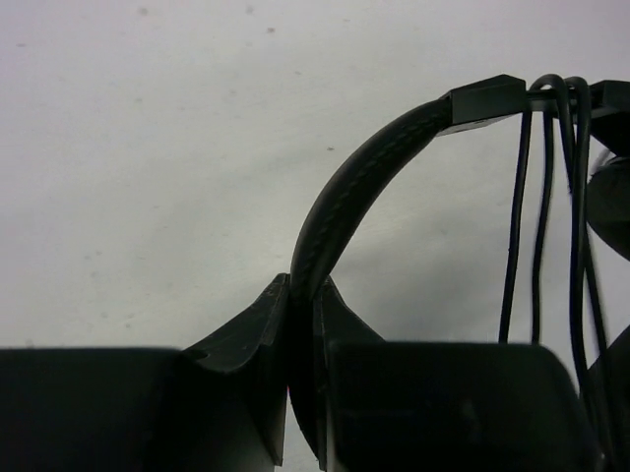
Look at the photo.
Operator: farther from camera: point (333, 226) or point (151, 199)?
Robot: point (151, 199)
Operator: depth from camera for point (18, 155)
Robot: 286 mm
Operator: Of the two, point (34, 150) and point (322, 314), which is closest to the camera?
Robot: point (322, 314)
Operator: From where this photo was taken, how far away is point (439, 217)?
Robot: 320 mm
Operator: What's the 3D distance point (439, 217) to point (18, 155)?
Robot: 332 mm
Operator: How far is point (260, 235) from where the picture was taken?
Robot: 298 mm
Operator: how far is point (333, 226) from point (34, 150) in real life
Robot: 286 mm
